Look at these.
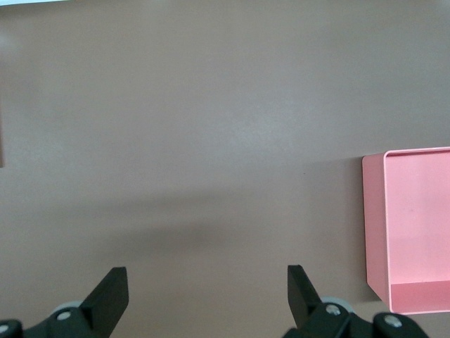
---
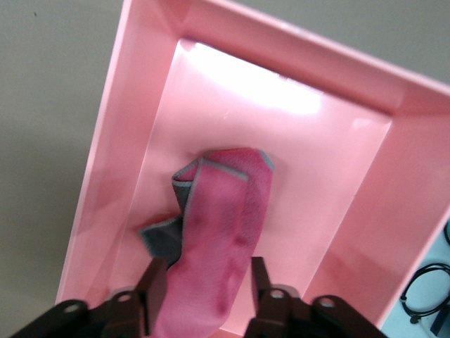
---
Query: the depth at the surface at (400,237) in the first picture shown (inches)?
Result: Around 24.3 in.
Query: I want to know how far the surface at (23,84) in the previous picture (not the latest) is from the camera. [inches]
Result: That's 23.2 in.
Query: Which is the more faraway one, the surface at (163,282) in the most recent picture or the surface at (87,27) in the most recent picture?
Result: The surface at (87,27) in the most recent picture is more distant.
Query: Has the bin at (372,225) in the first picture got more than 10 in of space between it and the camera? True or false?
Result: True
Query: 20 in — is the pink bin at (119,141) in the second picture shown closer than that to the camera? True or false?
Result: True
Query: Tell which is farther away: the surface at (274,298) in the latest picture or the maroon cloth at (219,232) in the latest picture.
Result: Looks like the maroon cloth at (219,232) in the latest picture.
